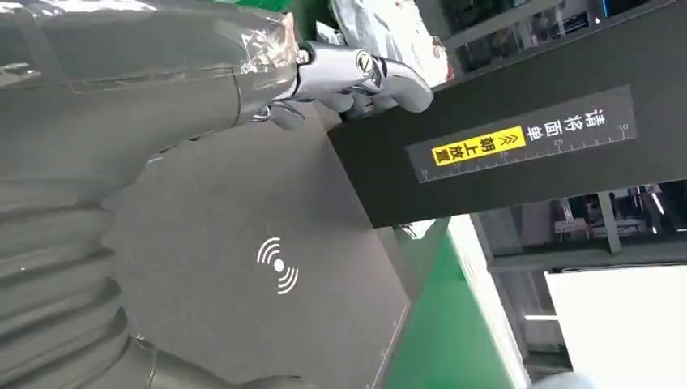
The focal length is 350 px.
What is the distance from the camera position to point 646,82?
0.899ft

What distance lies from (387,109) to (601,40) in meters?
0.19

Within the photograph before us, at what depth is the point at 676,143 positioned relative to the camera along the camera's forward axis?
0.932ft

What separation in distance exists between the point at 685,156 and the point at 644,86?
0.226 feet

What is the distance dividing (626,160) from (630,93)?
5.9 centimetres

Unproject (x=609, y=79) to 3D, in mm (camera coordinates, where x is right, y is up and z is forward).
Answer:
(217, 96, 283)

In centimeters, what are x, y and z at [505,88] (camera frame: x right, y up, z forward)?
(14.9, 9.9, 32.1)

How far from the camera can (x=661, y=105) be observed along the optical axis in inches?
10.91

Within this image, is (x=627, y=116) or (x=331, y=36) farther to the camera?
(x=331, y=36)

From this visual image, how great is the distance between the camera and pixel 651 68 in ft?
0.88

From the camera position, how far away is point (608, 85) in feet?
0.94

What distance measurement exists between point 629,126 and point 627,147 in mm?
18

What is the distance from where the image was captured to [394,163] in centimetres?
40.4

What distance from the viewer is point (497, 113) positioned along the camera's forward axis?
334 millimetres

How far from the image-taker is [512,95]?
320mm

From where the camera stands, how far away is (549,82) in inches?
11.92

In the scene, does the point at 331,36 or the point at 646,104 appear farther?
the point at 331,36

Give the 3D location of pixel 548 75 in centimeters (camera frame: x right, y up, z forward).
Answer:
(17.7, 10.4, 30.0)

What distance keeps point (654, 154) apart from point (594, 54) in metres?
0.10

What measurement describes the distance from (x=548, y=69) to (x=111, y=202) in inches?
13.74
